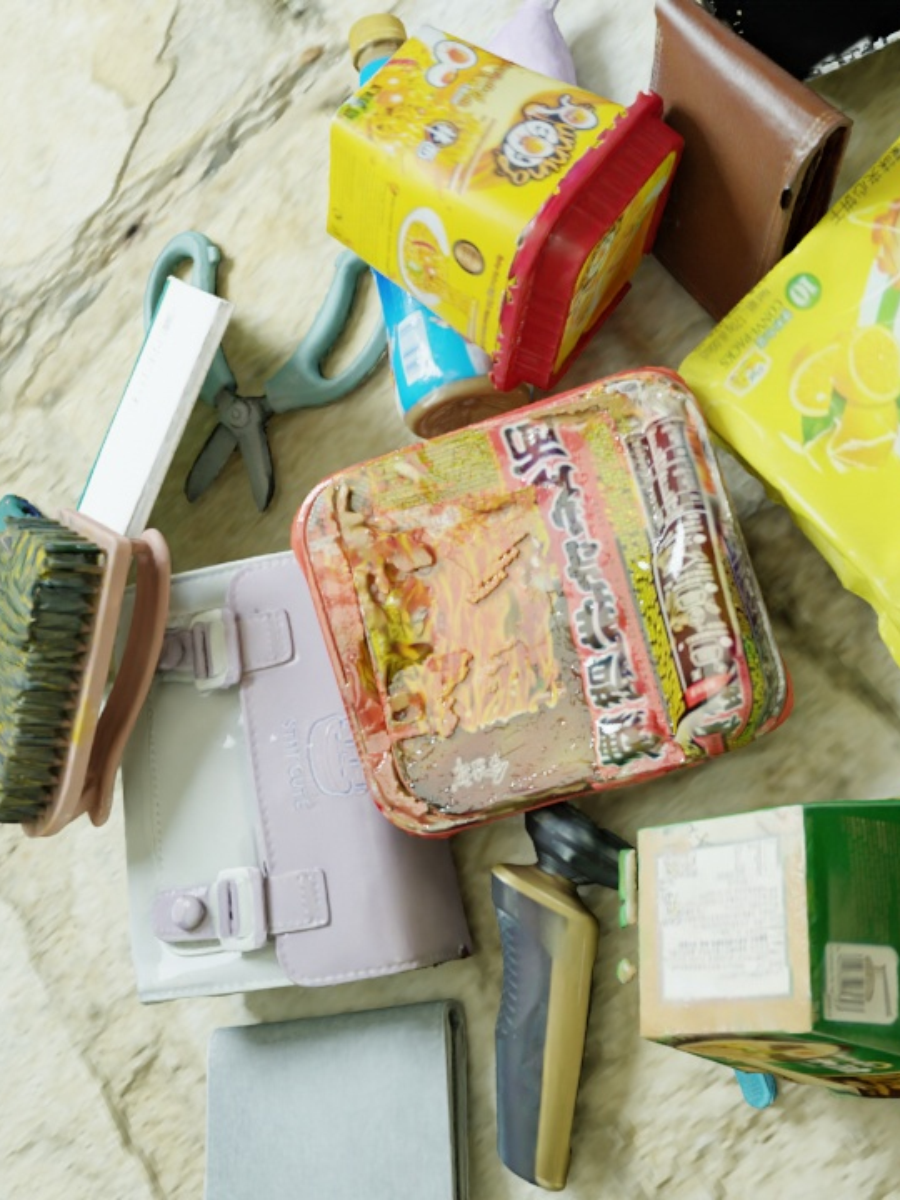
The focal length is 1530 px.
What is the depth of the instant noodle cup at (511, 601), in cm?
65.9
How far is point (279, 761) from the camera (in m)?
0.662
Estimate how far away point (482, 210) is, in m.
0.600
